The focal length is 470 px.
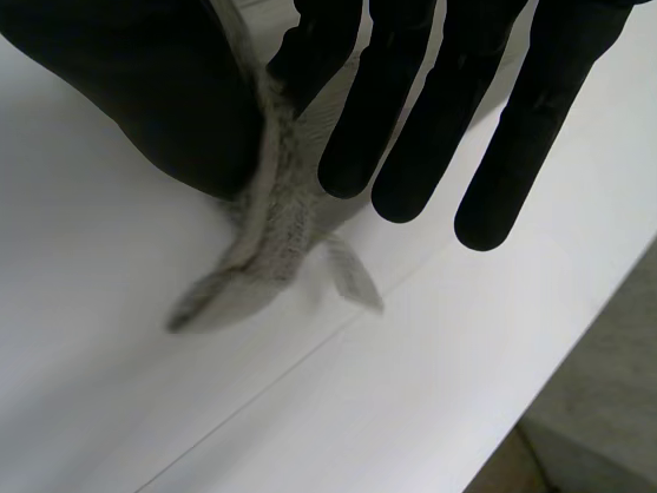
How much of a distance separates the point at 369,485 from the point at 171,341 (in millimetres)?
133

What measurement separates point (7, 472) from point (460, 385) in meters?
0.217

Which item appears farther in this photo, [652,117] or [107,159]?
[652,117]

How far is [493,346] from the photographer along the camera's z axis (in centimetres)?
28.6

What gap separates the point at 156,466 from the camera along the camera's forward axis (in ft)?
0.610

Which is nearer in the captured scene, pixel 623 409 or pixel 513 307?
pixel 513 307

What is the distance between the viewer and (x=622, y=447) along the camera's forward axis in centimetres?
105.5

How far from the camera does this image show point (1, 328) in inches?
6.20

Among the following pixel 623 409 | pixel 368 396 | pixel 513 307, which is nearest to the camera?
pixel 368 396

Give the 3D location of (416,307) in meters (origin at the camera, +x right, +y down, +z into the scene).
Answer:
(0.048, 0.033, 0.253)

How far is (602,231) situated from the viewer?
0.359 m

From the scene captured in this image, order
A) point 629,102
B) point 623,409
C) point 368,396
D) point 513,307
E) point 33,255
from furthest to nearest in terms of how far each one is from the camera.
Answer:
point 623,409
point 629,102
point 513,307
point 368,396
point 33,255

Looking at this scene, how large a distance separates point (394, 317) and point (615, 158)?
265mm

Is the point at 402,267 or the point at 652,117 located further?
the point at 652,117

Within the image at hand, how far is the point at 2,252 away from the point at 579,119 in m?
0.371

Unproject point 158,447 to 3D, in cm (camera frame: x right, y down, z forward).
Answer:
(-6.7, 7.9, 18.5)

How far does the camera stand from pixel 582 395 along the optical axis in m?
1.068

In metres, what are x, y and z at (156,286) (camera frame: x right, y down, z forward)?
(-0.067, 0.015, 0.182)

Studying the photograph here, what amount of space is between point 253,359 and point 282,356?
0.045 feet

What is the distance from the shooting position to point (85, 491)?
17.4 centimetres

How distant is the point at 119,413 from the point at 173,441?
2.5 cm

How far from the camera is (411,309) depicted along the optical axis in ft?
0.824

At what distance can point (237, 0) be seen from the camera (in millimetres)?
202
